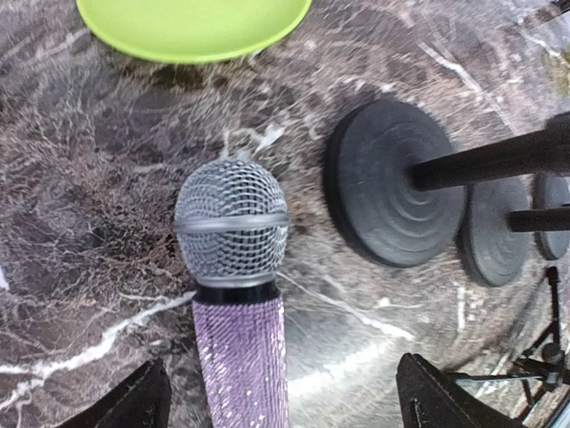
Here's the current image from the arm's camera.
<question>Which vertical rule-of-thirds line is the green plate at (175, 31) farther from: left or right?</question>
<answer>right</answer>
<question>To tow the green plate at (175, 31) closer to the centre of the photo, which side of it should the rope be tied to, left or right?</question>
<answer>right</answer>
